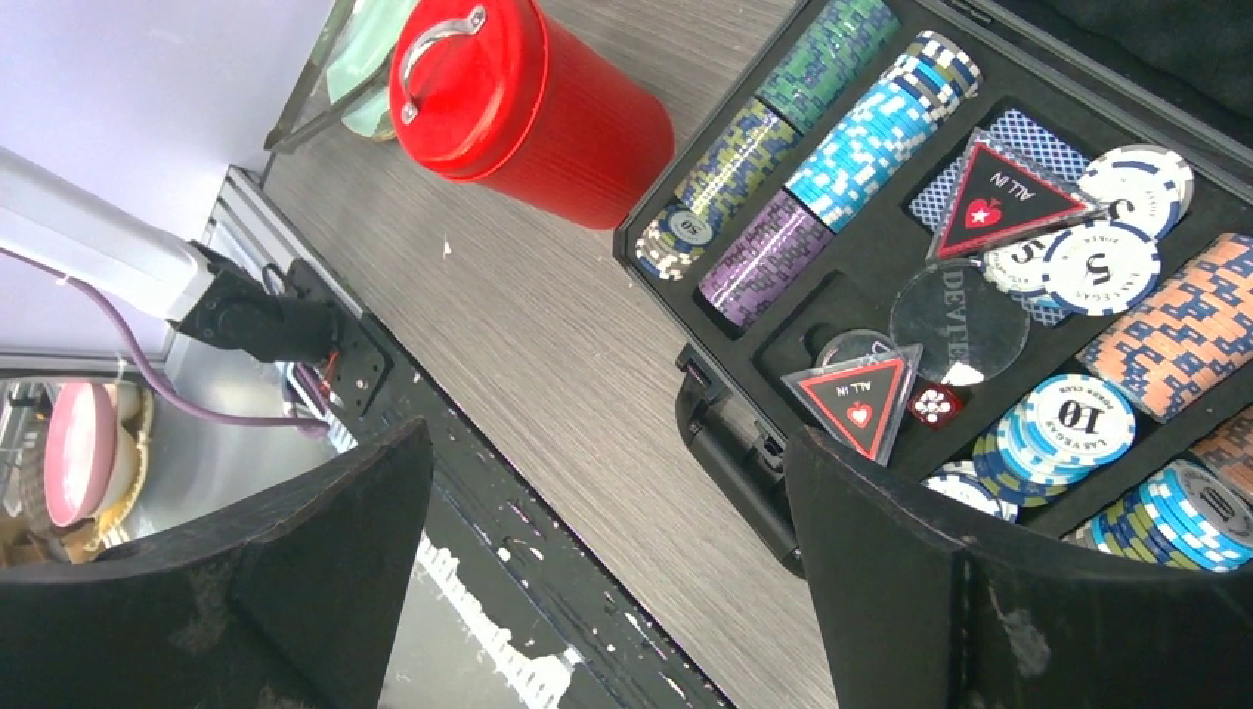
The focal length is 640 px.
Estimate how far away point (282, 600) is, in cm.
8.3
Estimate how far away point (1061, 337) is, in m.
0.27
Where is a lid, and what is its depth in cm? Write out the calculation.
Position in the image: (76, 454)
Opposite edges: (69, 524), (89, 383)
Size in the image = sqrt((89 - 69)^2 + (524 - 383)^2) = 142 px
Physical size: about 18.9 cm
Depth = focal length * physical size / size in the image = 640 * 18.9 / 142 = 85.2 cm
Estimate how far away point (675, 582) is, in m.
0.42
